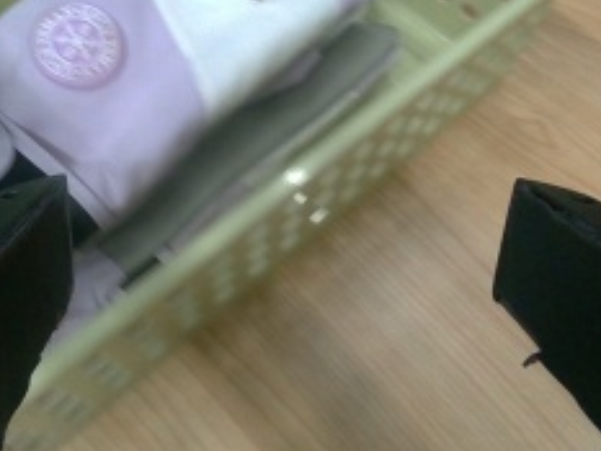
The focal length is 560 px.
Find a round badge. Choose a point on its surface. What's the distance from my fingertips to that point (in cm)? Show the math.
Where the fingertips would meet: pixel (273, 217), depth ≈ 11.2 cm
Round badge: pixel (76, 42), depth ≈ 18.3 cm
Forward = object depth - fingertip depth = 18.3 - 11.2 = 7.1 cm
Right of the fingertips ≈ -5.9 cm
Down from the fingertips ≈ -5.3 cm
Straight-line distance = sqrt(forward^2 + right^2 + down^2) = sqrt(7.1^2 + (-5.9)^2 + (-5.3)^2) = 10.6 cm
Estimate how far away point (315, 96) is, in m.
0.22
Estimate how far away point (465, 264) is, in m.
0.21
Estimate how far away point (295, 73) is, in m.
0.21
